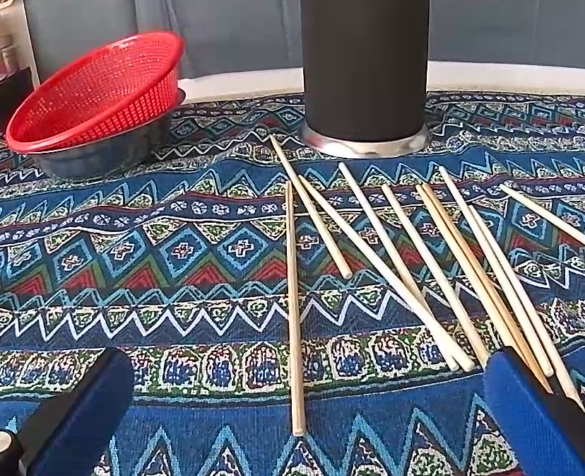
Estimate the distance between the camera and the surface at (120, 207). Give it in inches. 11.7
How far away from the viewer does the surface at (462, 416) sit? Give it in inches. 5.9
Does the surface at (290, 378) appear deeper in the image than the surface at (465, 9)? no
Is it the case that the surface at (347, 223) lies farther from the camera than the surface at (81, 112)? no
